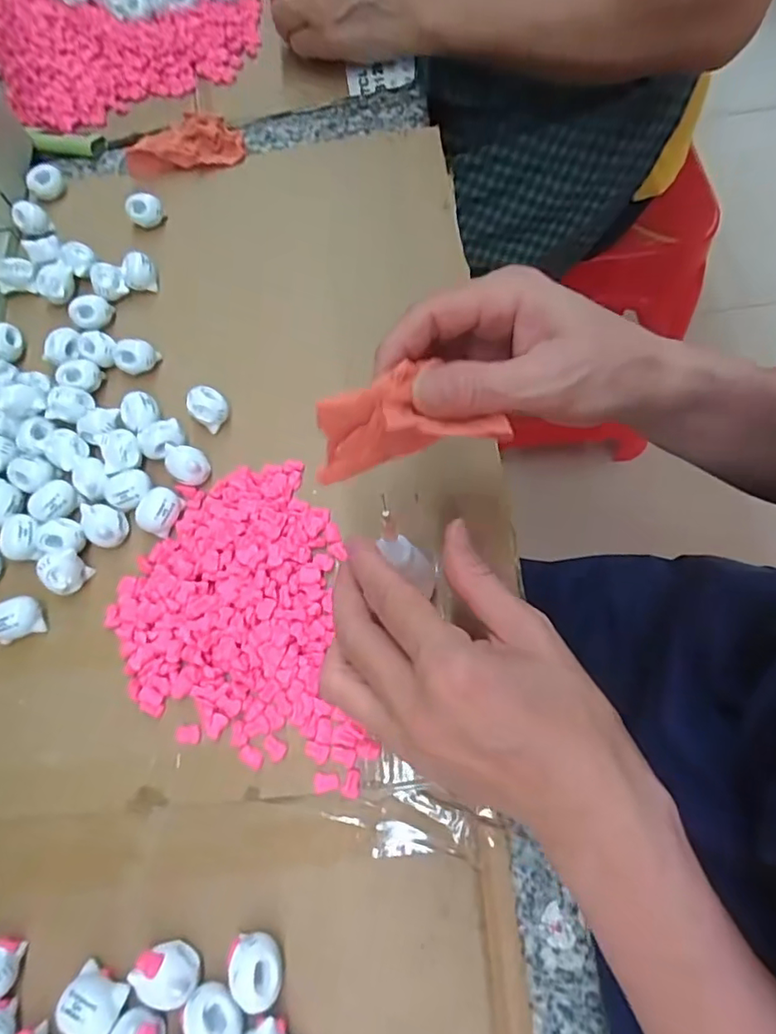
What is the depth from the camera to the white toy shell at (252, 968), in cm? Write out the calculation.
Edges: (255, 931), (255, 1016)
Real size across the line of sight ≈ 3.6 cm
Apparent size = 1016 − 931 = 85 px
Focal length ≈ 560 px
Depth = focal length × real size ÷ apparent size = 560 × 3.6 ÷ 85 = 23.7 cm
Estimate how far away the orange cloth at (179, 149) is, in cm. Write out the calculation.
Edges: (126, 154), (244, 139)
Real size across the line of sight ≈ 9.4 cm
Apparent size = √((244 − 126)² + (154 − 139)²) = 119 px
Depth = focal length × real size ÷ apparent size = 560 × 9.4 ÷ 119 = 44.2 cm
